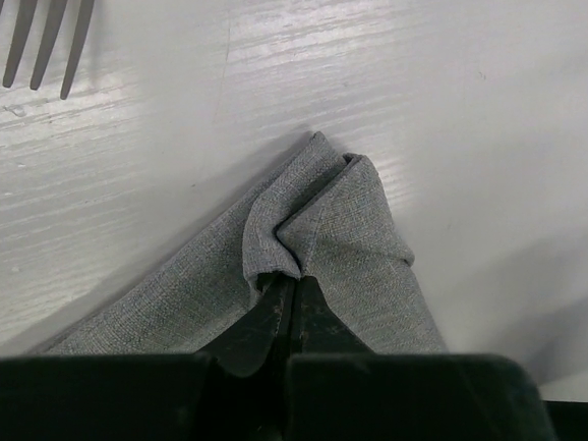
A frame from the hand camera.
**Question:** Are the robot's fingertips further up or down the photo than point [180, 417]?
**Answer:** up

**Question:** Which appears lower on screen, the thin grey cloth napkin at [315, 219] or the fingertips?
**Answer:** the fingertips

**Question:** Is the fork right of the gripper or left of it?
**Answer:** left

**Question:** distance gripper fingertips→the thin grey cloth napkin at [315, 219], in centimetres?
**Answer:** roughly 2.4cm

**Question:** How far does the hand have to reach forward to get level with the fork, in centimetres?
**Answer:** roughly 4.5cm

